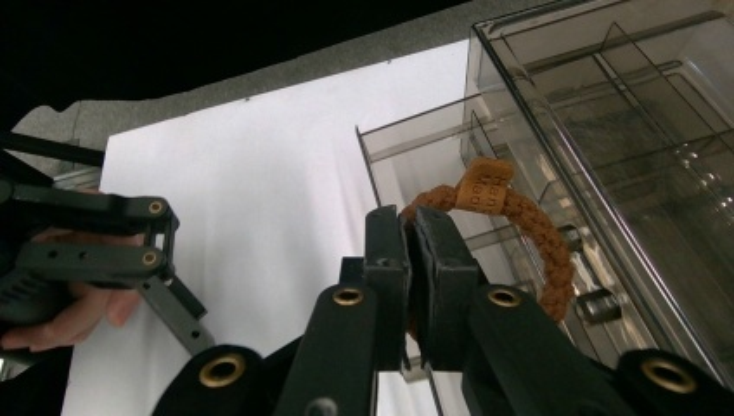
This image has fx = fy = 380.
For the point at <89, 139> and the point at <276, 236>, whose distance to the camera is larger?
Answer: The point at <89, 139> is farther.
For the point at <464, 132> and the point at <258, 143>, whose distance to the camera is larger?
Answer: The point at <258, 143> is farther.
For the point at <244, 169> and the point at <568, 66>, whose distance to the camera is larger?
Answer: The point at <244, 169> is farther.
